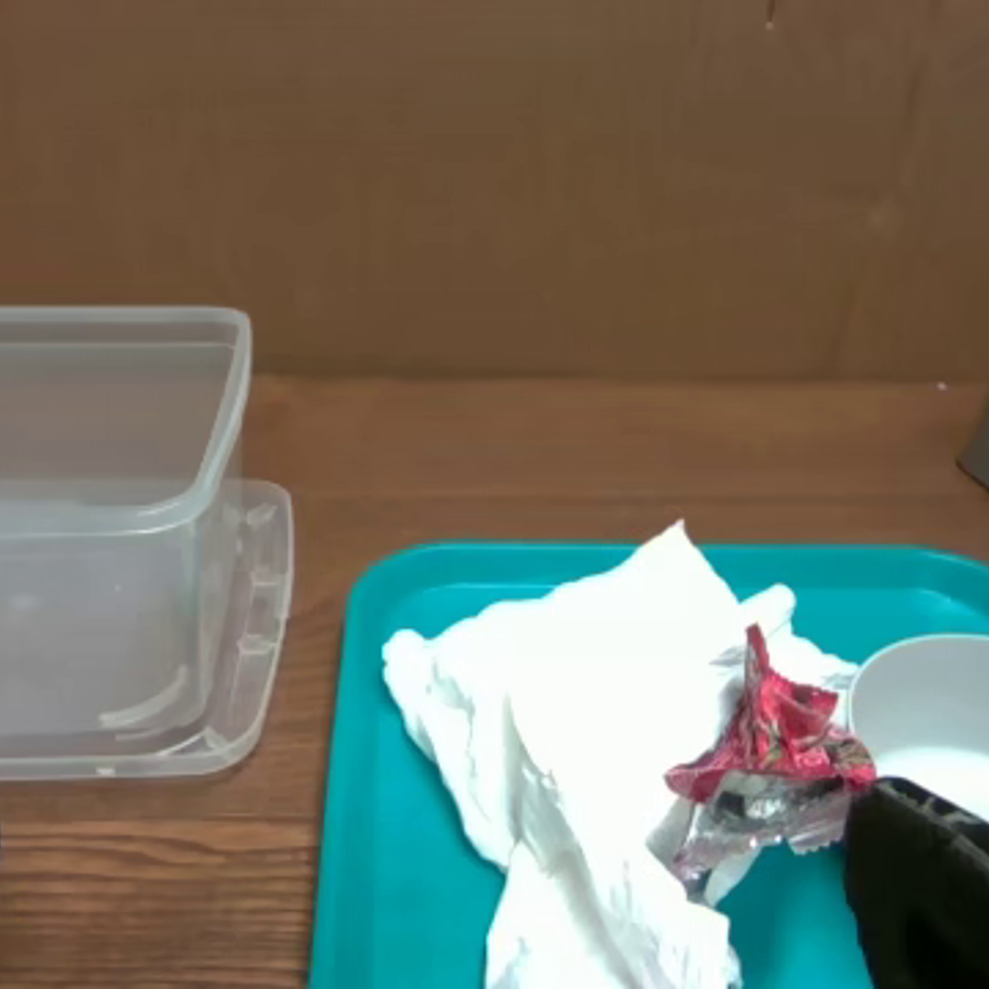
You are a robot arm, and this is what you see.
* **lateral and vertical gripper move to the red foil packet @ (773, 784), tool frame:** right 9.1 cm / down 9.7 cm
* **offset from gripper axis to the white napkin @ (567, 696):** right 4.9 cm / down 12.8 cm
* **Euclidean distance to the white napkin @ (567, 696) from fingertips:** 22.7 cm
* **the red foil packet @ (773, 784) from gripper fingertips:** 16.9 cm
